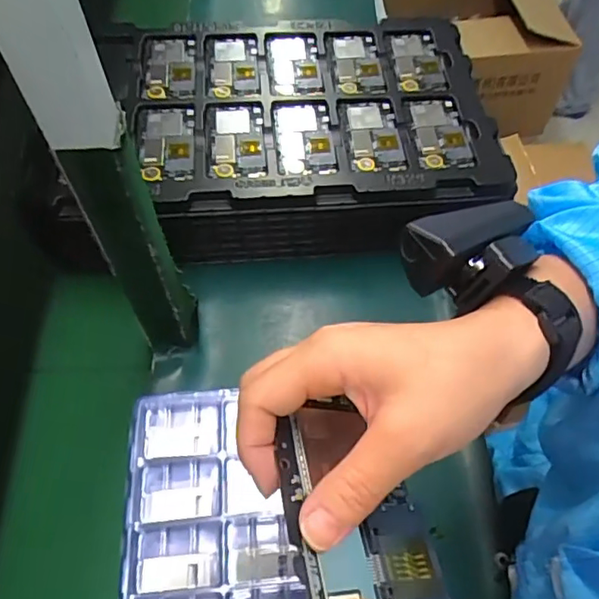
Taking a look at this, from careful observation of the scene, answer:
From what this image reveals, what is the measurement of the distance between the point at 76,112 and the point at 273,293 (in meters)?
0.378

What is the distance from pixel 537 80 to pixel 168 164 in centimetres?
98.6

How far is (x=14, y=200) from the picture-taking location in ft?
2.010

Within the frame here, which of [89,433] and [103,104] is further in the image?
[89,433]

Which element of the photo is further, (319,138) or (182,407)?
(319,138)

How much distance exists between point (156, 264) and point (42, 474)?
0.997 feet

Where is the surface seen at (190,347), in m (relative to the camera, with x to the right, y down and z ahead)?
(-0.123, 0.054, 0.622)

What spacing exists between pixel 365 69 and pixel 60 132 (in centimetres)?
49.7

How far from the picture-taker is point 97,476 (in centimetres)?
62.0

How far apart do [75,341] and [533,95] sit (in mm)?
1144

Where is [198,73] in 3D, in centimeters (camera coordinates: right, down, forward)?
(-13.2, -29.4, 71.6)

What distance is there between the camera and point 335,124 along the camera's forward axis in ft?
2.245

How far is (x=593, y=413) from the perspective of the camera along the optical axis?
27.9 cm

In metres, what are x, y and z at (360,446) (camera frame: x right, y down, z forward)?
(0.023, 0.056, 0.208)

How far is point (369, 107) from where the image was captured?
695mm

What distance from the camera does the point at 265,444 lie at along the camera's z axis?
0.723ft

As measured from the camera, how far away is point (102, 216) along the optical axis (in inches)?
16.37

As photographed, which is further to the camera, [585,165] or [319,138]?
[585,165]

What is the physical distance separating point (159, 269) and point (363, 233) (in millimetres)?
283

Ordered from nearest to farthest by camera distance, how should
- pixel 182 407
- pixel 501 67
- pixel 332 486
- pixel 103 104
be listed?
pixel 332 486 → pixel 103 104 → pixel 182 407 → pixel 501 67

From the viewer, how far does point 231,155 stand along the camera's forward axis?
2.121 feet

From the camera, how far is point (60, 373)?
2.035ft

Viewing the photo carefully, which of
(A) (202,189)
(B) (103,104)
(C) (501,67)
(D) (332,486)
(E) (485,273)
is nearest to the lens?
(D) (332,486)
